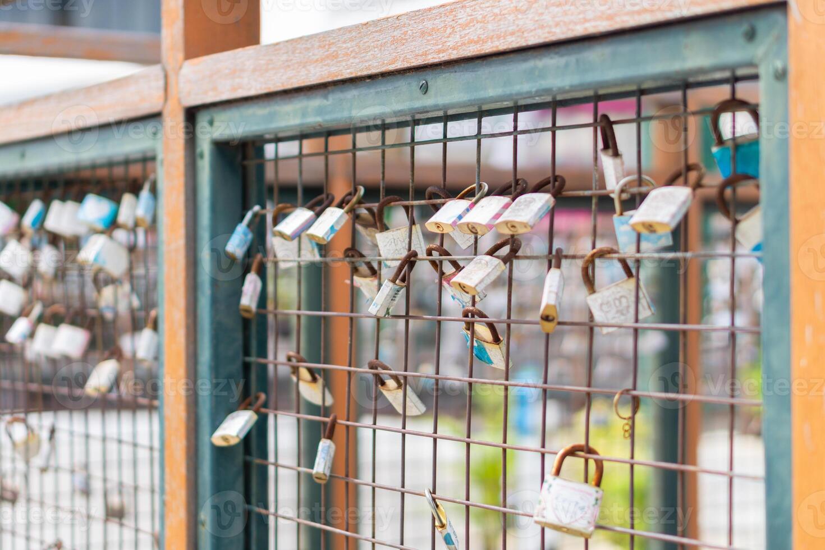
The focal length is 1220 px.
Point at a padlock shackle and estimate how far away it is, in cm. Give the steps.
Location: (575, 451)
Opposite edges: (557, 454), (604, 468)
Size in pixels = √((604 − 557)² + (468 − 454)²) = 49 px
Real size ≈ 3.9 cm
Distance from the camera = focal length × real size ÷ size in pixels = 1220 × 3.9 ÷ 49 = 97.1 cm
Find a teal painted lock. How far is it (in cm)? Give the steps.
Location: (740, 143)
Opposite edges: (729, 99), (740, 173)
Size in pixels = √((740 − 729)² + (173 − 99)²) = 75 px
Real size ≈ 5.6 cm
Distance from the camera = focal length × real size ÷ size in pixels = 1220 × 5.6 ÷ 75 = 91.1 cm
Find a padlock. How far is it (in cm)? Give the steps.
Location: (570, 498)
Opposite edges: (563, 532), (581, 444)
Size in pixels = √((581 − 563)² + (532 − 444)²) = 90 px
Real size ≈ 6.9 cm
Distance from the camera = focal length × real size ÷ size in pixels = 1220 × 6.9 ÷ 90 = 93.5 cm
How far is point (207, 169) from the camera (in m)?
1.249
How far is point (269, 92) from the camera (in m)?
1.174
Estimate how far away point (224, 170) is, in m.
1.257
